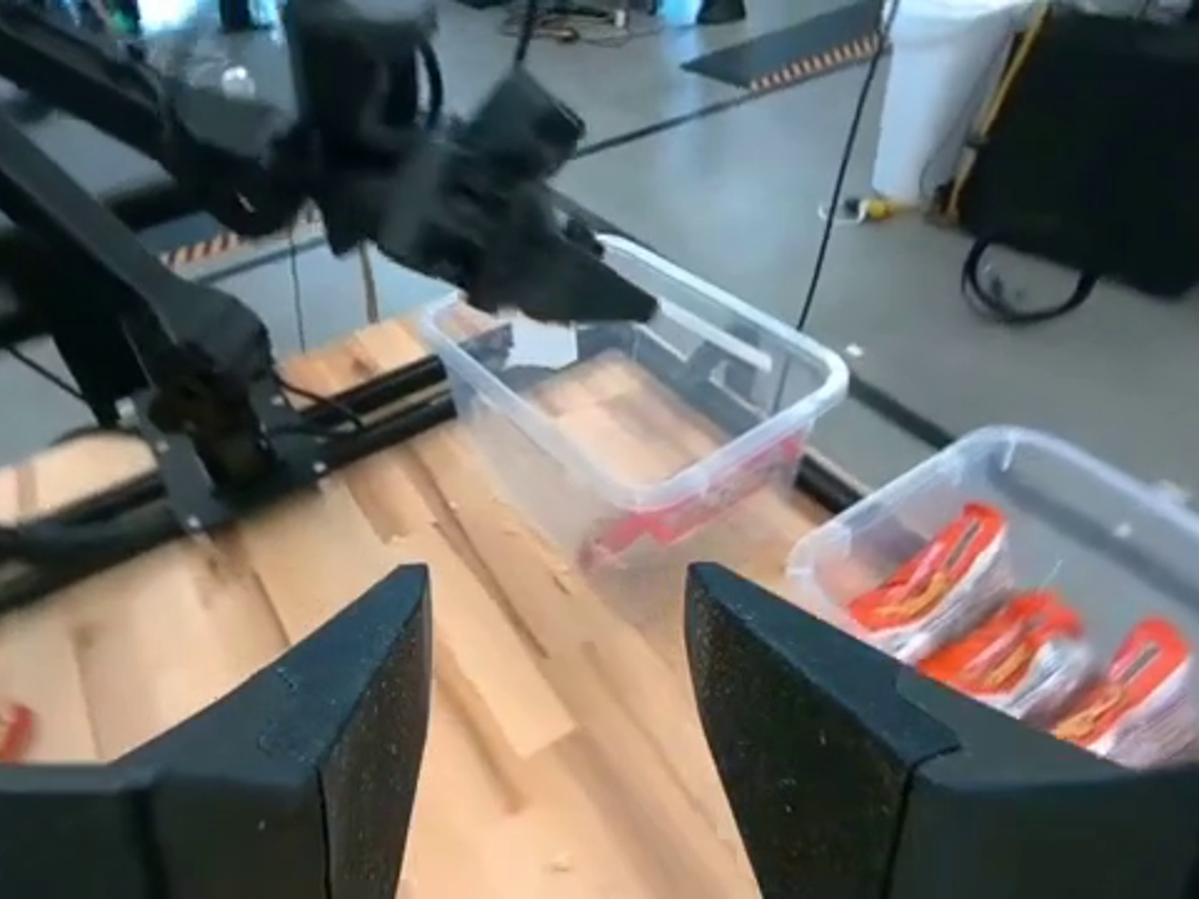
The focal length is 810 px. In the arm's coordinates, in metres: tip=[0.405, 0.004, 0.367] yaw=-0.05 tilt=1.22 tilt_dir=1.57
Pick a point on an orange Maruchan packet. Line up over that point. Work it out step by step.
Orange Maruchan packet: pixel (932, 600)
Going straight down, the gripper lands: below the image
Gap right in the image ≈ 0.184 m
Gap up in the image ≈ 0.199 m
Image right, in the arm's axes = (cos(yaw), sin(yaw)) = (cos(-0.05), sin(-0.05)) = (0.999, -0.050)
Image up, in the arm's axes = (-sin(yaw), cos(yaw)) = (0.050, 0.999)
Move = gap right * image right + gap up * image up = 0.184 * (0.999, -0.050) + 0.199 * (0.050, 0.999) = (0.194, 0.190) m
Target = tip + move = (0.405, 0.004) + (0.194, 0.190) = (0.599, 0.194) m
Distance to move = sqrt(0.194^2 + 0.190^2) = 0.272 m
Lined up to begin with (within 0.02 m)? 0.272 >= 0.02, so no
